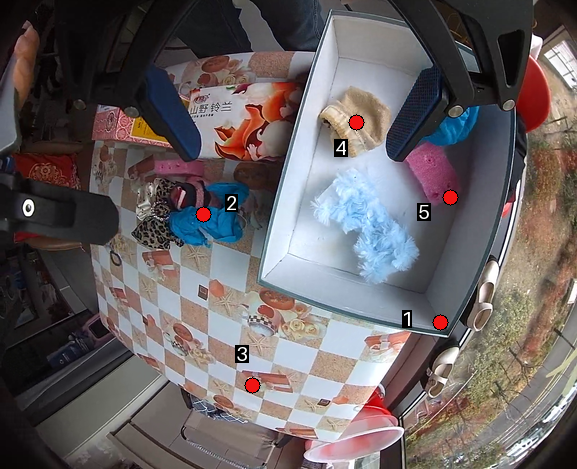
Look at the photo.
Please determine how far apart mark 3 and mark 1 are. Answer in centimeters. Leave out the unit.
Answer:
36.9
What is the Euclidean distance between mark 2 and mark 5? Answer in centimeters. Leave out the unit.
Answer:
29.7
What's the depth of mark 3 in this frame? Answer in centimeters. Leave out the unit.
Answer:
35.2
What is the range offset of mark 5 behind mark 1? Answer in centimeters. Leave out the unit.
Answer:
4.6
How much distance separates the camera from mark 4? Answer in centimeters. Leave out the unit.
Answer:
20.6
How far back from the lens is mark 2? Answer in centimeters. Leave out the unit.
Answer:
23.0
